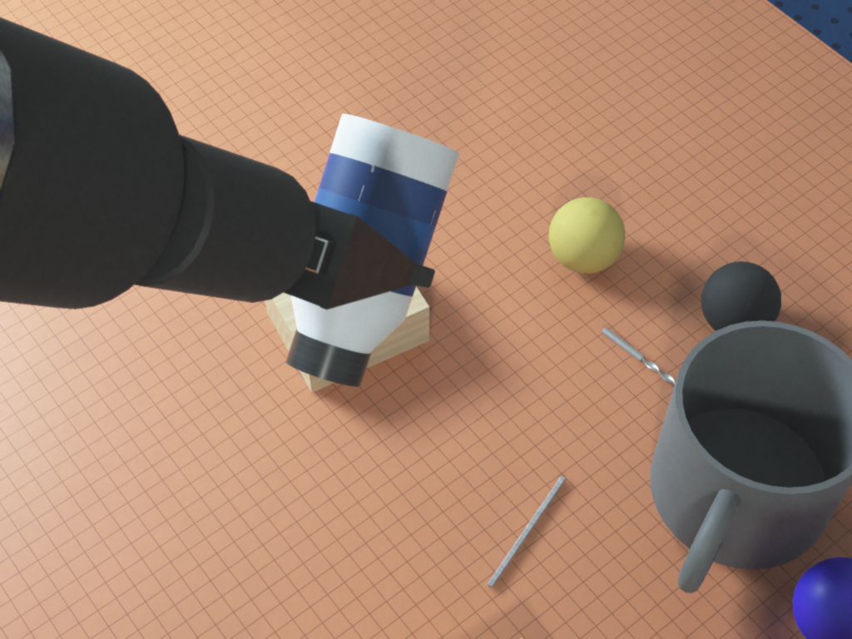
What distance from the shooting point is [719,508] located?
0.540m

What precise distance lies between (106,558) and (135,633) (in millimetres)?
40

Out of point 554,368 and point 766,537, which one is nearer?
point 766,537

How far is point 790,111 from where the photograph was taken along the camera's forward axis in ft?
2.486

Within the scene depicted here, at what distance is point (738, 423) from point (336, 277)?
1.042 feet

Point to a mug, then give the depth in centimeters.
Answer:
(761,433), 63.3 centimeters

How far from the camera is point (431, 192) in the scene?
18.74 inches

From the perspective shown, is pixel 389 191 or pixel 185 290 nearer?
pixel 185 290

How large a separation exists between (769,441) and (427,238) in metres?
0.239

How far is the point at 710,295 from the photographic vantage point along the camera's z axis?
0.649m

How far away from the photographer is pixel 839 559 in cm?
56.3

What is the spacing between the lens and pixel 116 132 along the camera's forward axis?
30.3 cm

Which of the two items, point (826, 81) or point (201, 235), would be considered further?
point (826, 81)

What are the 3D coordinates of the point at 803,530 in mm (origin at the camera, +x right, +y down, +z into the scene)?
(165, 92, 569)

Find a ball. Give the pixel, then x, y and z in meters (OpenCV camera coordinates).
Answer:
(586, 235), at (0.082, -0.042, 0.662)

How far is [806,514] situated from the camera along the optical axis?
0.554 m

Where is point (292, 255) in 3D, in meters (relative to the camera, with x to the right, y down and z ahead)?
(-0.038, -0.018, 0.368)

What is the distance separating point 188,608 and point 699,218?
341 millimetres

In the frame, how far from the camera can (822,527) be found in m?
0.584
